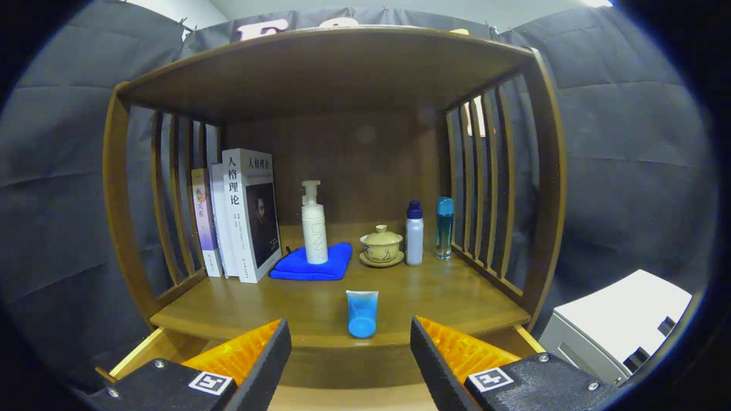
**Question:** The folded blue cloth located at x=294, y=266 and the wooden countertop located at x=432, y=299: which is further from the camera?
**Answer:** The folded blue cloth.

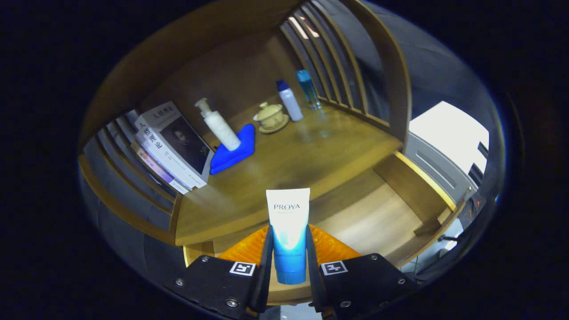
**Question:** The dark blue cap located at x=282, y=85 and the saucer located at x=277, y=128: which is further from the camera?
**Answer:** The saucer.

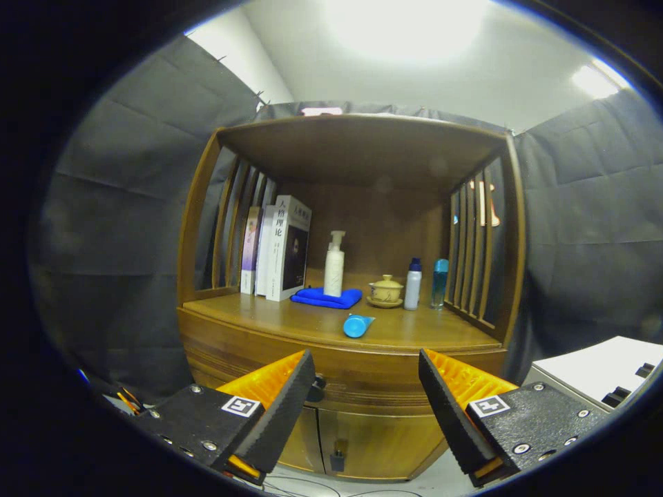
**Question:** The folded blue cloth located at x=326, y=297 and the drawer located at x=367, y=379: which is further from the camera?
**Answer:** The folded blue cloth.

